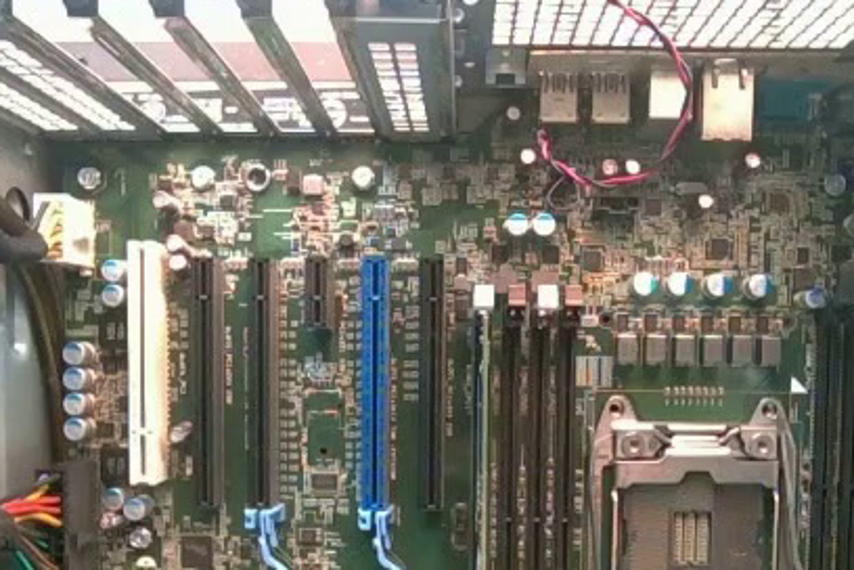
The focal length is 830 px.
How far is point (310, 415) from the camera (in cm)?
30.7
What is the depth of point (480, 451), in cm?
30.2
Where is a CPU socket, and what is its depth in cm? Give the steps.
Location: (693, 535)
Opposite edges: (591, 534), (794, 534)
Apparent size = 794 - 591 = 203 px
Actual size ~ 7.6 cm
Depth = focal length * actual size / apparent size = 830 * 7.6 / 203 = 31.1 cm
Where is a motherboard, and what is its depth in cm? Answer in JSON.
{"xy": [455, 430], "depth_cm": 30.6}
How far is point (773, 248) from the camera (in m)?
0.302
